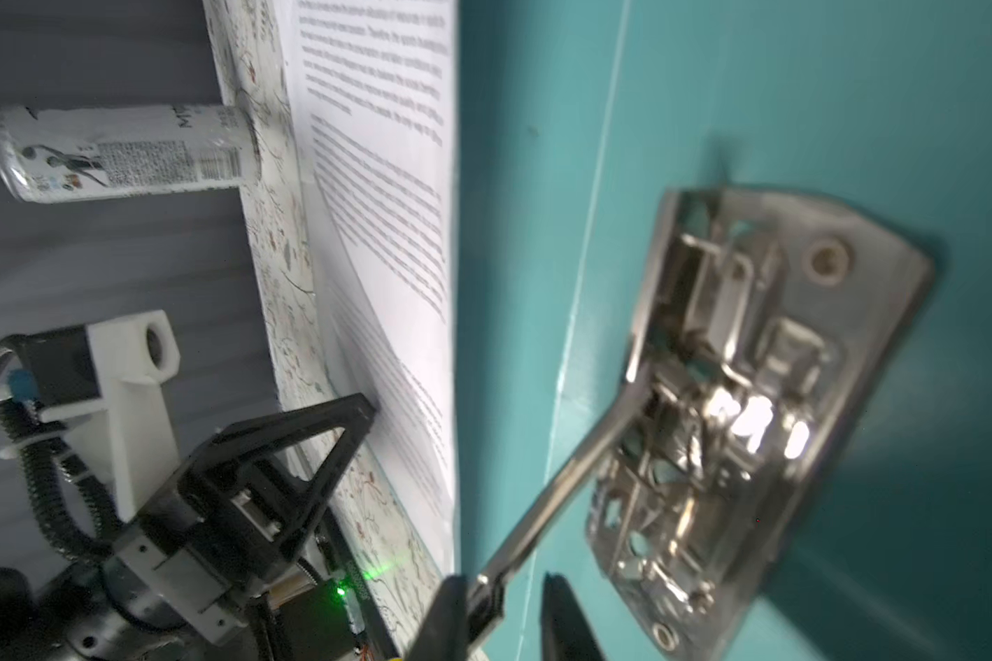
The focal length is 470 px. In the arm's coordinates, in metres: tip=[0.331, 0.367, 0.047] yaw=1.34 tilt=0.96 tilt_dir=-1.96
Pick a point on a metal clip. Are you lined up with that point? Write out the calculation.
Metal clip: at (780, 294)
Where the gripper would land, going straight down: (594, 541)
Offset right in the image ≈ 0.029 m
Offset up in the image ≈ 0.060 m
Image right, in the arm's axes = (cos(yaw), sin(yaw)) = (cos(1.34), sin(1.34)) = (0.229, 0.973)
Image up, in the arm's axes = (-sin(yaw), cos(yaw)) = (-0.973, 0.229)
Move = offset right × image right + offset up × image up = 0.029 × (0.229, 0.973) + 0.060 × (-0.973, 0.229) = (-0.052, 0.042) m
New position = tip + move = (0.331, 0.367) + (-0.052, 0.042) = (0.279, 0.409) m
Distance to move = √((-0.052)² + 0.042²) = 0.067 m
Lined up (within 0.02 m)? 0.067 ≥ 0.02, so no
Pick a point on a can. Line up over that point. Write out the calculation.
Can: at (118, 152)
Where the gripper would land, going straight down: (594, 541)
Offset right in the image ≈ -0.365 m
Offset up in the image ≈ 0.083 m
Image right, in the arm's axes = (cos(yaw), sin(yaw)) = (cos(1.34), sin(1.34)) = (0.229, 0.973)
Image up, in the arm's axes = (-sin(yaw), cos(yaw)) = (-0.973, 0.229)
Move = offset right × image right + offset up × image up = -0.365 × (0.229, 0.973) + 0.083 × (-0.973, 0.229) = (-0.164, -0.336) m
New position = tip + move = (0.331, 0.367) + (-0.164, -0.336) = (0.167, 0.031) m
Distance to move = √((-0.164)² + (-0.336)²) = 0.374 m
Lined up before the move (within 0.02 m)? 0.374 ≥ 0.02, so no
